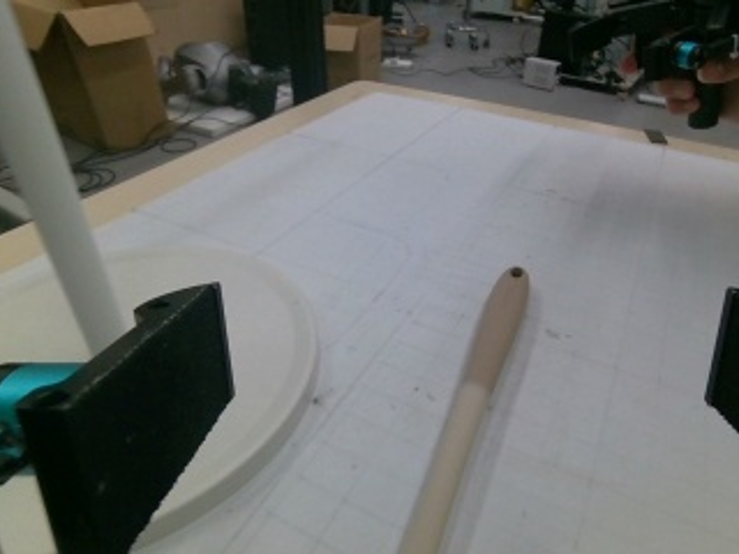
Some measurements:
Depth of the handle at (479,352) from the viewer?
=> about 27.2 cm
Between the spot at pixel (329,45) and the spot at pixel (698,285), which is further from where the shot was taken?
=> the spot at pixel (329,45)
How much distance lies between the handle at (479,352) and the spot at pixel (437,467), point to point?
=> about 7.1 cm
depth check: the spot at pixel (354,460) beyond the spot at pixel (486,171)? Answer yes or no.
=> no
